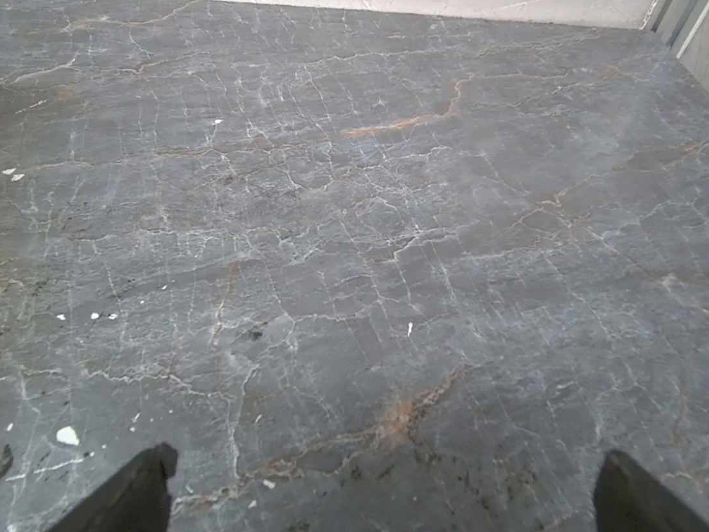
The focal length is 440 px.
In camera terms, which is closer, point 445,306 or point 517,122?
point 445,306

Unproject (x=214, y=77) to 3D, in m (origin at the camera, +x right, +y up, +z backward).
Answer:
(-0.097, 0.124, -0.304)

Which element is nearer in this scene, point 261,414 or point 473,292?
point 261,414

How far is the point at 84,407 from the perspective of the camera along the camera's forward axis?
0.178m

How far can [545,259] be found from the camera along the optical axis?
0.221m

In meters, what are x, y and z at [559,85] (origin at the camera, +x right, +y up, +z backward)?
(0.160, 0.133, -0.316)

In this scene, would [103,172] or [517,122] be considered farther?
[517,122]

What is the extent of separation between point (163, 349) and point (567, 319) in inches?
7.07

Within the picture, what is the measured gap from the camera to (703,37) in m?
0.361

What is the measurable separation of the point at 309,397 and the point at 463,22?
1.101 feet

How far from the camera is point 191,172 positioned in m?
0.250

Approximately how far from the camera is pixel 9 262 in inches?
8.42

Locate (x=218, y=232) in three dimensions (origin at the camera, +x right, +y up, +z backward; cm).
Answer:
(-6.8, 1.7, -22.6)

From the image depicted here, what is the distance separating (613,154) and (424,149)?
12.8cm

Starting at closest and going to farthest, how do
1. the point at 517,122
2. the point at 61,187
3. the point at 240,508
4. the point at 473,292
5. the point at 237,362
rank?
the point at 240,508 → the point at 237,362 → the point at 473,292 → the point at 61,187 → the point at 517,122

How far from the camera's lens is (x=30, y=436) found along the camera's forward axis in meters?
0.173

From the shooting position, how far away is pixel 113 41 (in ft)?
1.074

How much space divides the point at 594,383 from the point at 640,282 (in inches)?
2.59

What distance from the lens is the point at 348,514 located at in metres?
0.159

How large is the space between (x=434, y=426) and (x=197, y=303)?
11.4cm

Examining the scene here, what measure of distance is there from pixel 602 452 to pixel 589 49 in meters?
0.324

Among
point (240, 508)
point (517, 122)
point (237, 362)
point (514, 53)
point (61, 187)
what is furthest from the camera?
point (514, 53)

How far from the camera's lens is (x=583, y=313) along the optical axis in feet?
0.667
